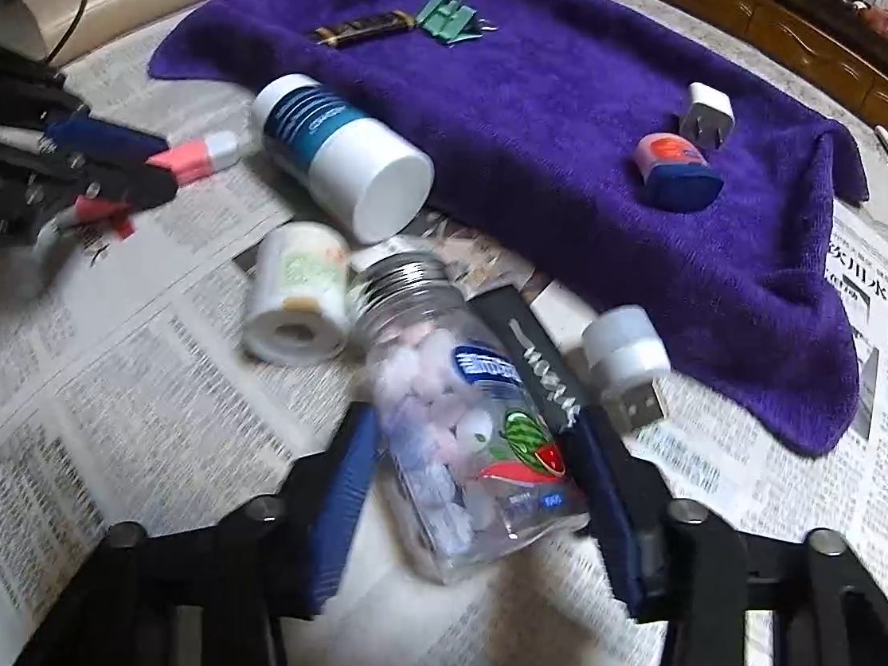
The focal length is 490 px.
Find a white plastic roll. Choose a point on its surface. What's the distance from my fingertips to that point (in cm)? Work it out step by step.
Where the fingertips would meet: pixel (480, 428), depth ≈ 12.9 cm
White plastic roll: pixel (296, 296), depth ≈ 12.0 cm
Ahead = object depth − fingertip depth = 12.0 − 12.9 = -0.9 cm
Right of the fingertips ≈ -4.7 cm
Down from the fingertips ≈ -3.5 cm
Distance = √(ahead² + right² + down²) = √((-0.9)² + (-4.7)² + (-3.5)²) = 5.9 cm
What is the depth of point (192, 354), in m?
0.134
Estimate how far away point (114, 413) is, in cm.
11.6
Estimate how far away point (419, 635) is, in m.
0.098
